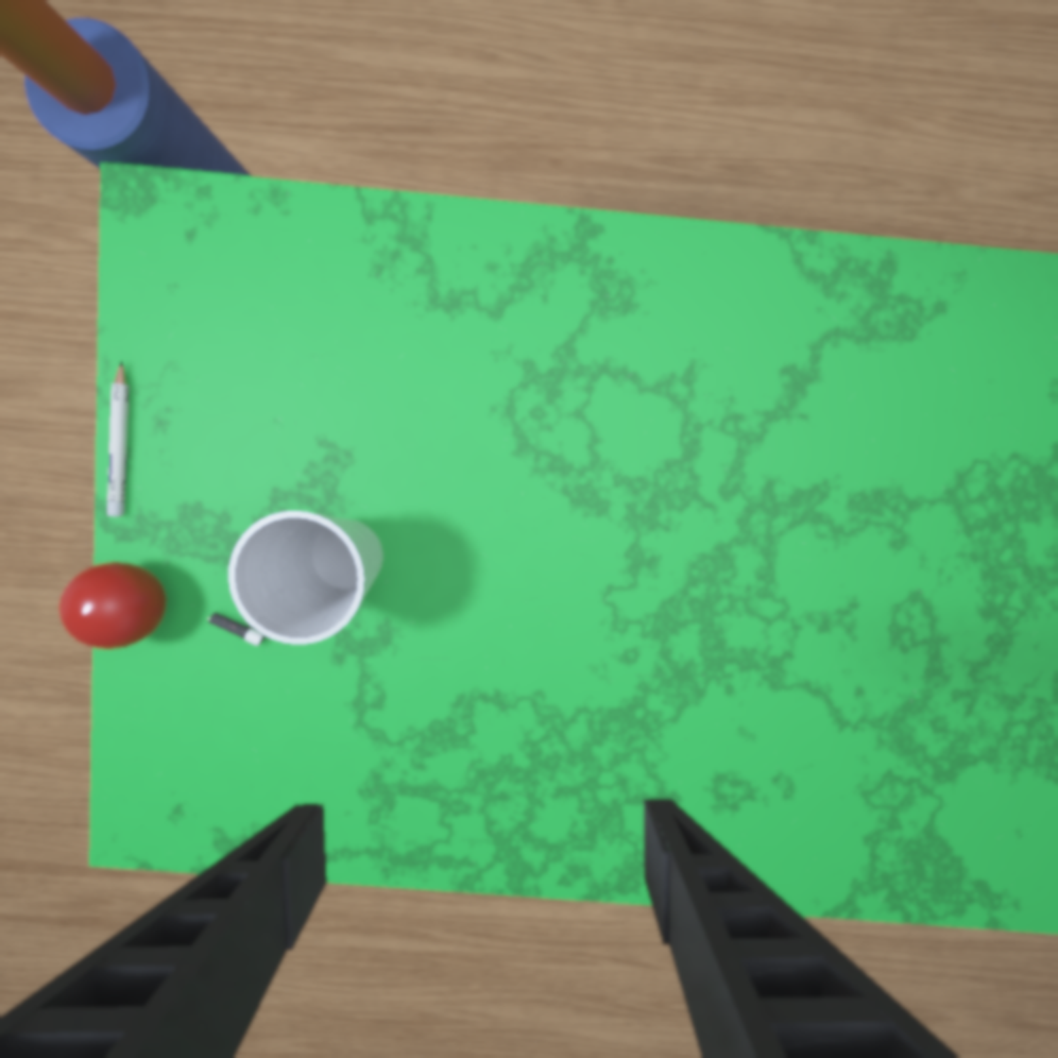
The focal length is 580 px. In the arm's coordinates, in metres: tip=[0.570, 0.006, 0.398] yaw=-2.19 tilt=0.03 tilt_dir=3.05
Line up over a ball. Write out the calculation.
Ball: pixel (112, 605)
Going straight down, the gripper lands at: (512, 562)
Gap right in the image ~ -0.286 m
Gap up in the image ~ -0.016 m
Image right, in the arm's axes = (cos(yaw), sin(yaw)) = (cos(-2.19), sin(-2.19)) = (-0.580, -0.814)
Image up, in the arm's axes = (-sin(yaw), cos(yaw)) = (0.814, -0.580)
Move = gap right * image right + gap up * image up = -0.286 * (-0.580, -0.814) + (-0.016) * (0.814, -0.580) = (0.153, 0.242) m
Goal = tip + move = (0.570, 0.006) + (0.153, 0.242) = (0.723, 0.248) m
Length of the move = sqrt(0.153**2 + 0.242**2) = 0.286 m
Lined up before moving (within 0.02 m)? 0.286 >= 0.02, so no
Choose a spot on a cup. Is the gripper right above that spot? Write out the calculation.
Cup: pixel (303, 575)
Going straight down, the gripper lands at: (512, 562)
Gap right in the image ~ -0.163 m
Gap up in the image ~ -0.003 m
Image right, in the arm's axes = (cos(yaw), sin(yaw)) = (cos(-2.19), sin(-2.19)) = (-0.580, -0.814)
Image up, in the arm's axes = (-sin(yaw), cos(yaw)) = (0.814, -0.580)
Move = gap right * image right + gap up * image up = -0.163 * (-0.580, -0.814) + (-0.003) * (0.814, -0.580) = (0.092, 0.134) m
Goal = tip + move = (0.570, 0.006) + (0.092, 0.134) = (0.662, 0.140) m
Length of the move = sqrt(0.092**2 + 0.134**2) = 0.163 m
Lined up (within 0.02 m)? 0.163 >= 0.02, so no
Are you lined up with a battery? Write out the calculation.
Battery: pixel (237, 628)
Going straight down, the gripper lands at: (512, 562)
Gap right in the image ~ -0.224 m
Gap up in the image ~ -0.048 m
Image right, in the arm's axes = (cos(yaw), sin(yaw)) = (cos(-2.19), sin(-2.19)) = (-0.580, -0.814)
Image up, in the arm's axes = (-sin(yaw), cos(yaw)) = (0.814, -0.580)
Move = gap right * image right + gap up * image up = -0.224 * (-0.580, -0.814) + (-0.048) * (0.814, -0.580) = (0.091, 0.210) m
Goal = tip + move = (0.570, 0.006) + (0.091, 0.210) = (0.661, 0.216) m
Length of the move = sqrt(0.091**2 + 0.210**2) = 0.229 m
Lined up (within 0.02 m)? 0.229 >= 0.02, so no
